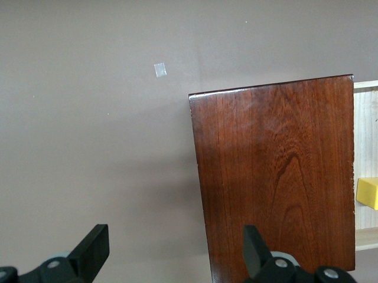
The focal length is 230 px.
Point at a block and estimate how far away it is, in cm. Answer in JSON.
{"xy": [367, 193], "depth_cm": 45.7}
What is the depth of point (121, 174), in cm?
58.7
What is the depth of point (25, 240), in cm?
61.2
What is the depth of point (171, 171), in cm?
58.7
